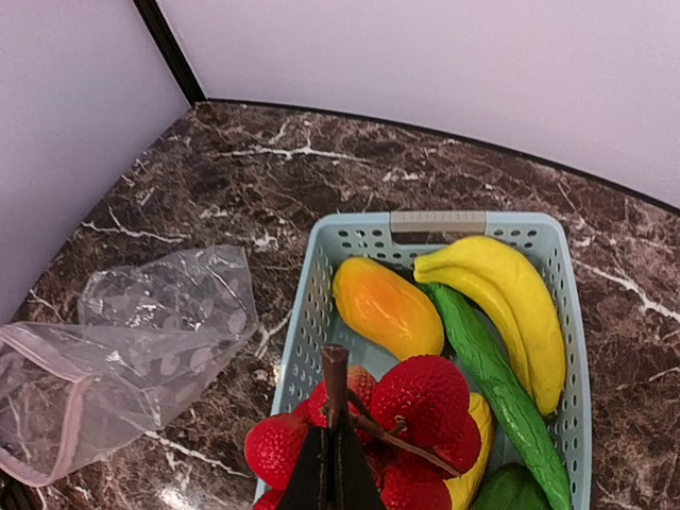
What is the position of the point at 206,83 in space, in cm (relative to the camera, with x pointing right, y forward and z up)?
(-26.6, 69.5, 37.2)

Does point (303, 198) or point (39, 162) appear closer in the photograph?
point (303, 198)

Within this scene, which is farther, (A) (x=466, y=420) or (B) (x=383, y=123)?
(B) (x=383, y=123)

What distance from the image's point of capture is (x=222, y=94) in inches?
27.36

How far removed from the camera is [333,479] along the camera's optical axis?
0.075 metres

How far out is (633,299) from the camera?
0.276 meters

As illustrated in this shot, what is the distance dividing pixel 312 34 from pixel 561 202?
1.334 ft

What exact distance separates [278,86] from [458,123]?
32.0cm

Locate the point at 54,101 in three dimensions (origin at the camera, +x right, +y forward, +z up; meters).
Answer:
(-0.493, 0.482, 0.276)

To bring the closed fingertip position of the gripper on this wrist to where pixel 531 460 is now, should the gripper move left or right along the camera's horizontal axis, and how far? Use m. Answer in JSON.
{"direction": "right", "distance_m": 0.131}

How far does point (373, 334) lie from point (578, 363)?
16.3cm

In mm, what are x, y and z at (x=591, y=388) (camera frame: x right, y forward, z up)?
(229, 248, -116)

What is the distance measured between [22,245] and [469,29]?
2.564 ft

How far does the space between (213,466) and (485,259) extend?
30.1 centimetres

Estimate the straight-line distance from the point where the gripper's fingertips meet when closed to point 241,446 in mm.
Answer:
251

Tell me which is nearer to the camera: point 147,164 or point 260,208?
point 260,208

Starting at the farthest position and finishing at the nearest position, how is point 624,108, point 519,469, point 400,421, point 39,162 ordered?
point 39,162
point 624,108
point 519,469
point 400,421

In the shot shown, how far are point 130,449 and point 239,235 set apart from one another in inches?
11.24

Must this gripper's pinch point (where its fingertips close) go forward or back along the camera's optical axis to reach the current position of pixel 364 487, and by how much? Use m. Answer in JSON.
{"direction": "back", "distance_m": 0.030}

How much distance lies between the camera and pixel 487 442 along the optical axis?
0.708 ft

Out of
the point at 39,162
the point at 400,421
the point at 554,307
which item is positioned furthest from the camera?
the point at 39,162

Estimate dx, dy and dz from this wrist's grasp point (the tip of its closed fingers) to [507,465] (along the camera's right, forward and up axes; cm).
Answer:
(12.4, 11.2, -9.6)

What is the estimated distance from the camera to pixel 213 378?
0.337 meters

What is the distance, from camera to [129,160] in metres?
0.657

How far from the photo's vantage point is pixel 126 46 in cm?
55.9

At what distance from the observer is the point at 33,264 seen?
1.732 feet

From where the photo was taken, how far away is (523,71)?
0.348m
